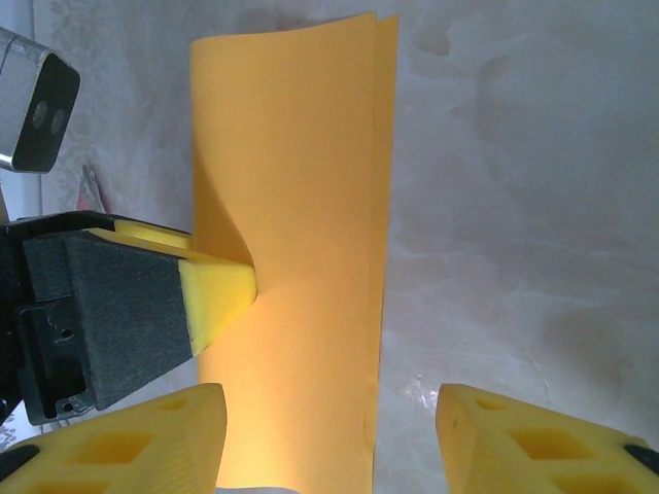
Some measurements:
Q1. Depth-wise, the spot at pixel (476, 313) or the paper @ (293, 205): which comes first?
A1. Going with the spot at pixel (476, 313).

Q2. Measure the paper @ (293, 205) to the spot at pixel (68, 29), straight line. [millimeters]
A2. It comes to 384 millimeters.

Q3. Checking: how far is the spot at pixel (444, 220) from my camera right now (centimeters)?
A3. Estimated at 12.5 centimeters.

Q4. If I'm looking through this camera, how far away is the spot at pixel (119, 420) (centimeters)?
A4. Its depth is about 7.3 centimeters.

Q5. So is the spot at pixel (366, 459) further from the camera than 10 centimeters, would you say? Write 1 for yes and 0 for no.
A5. 1

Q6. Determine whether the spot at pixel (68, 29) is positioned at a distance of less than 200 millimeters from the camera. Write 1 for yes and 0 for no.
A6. 0

